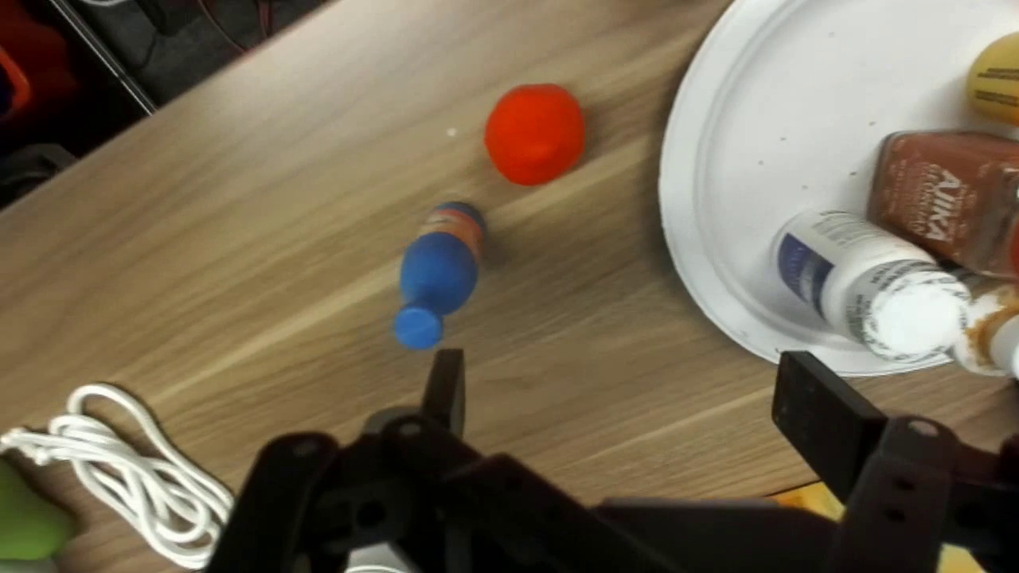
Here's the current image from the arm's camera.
Operator: To widen the gap between the white bottle located at <889, 301> and the blue bottle located at <443, 251> by nudging only the blue bottle located at <443, 251>, which side of the blue bottle located at <443, 251> do you touch, right or left, in the camera's view?
Robot: Right.
Operator: A mislabeled point sits on the white bottle located at <889, 301> although it was supposed to mark the blue bottle located at <443, 251>. Is the mistake an offset to the left or right?
Robot: Right.
